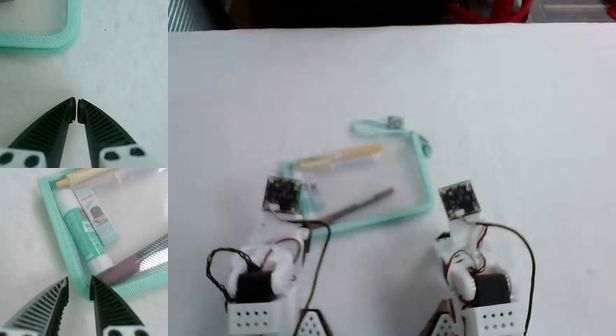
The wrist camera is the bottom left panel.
**In the actual world, the spot at pixel column 128, row 266 is how far from the small pale-blue packet near column 100, row 220? Reply in plain English.**
roughly 5.6 centimetres

**What is the distance between the camera and the spot at pixel column 128, row 266? Reply in plain English.**
About 15.0 centimetres.

**Determine whether the green-and-white glue stick near column 82, row 234 is positioned farther from the camera than the spot at pixel column 20, row 175.**
no

**Is the camera closer to the spot at pixel column 95, row 272 than to the yellow pen near column 80, row 175?**
yes

**I want to know how far the small pale-blue packet near column 100, row 220 is from the camera. Reply in plain English.**
The depth is 16.9 centimetres.

**Is the camera more than 20 centimetres away from the spot at pixel column 54, row 306?**
no

**Judging by depth only, is the spot at pixel column 151, row 174 nearer to the viewer than the spot at pixel column 118, row 305?**
no

**Judge whether the spot at pixel column 43, row 259 lies more than 12 centimetres away from the camera.**
yes

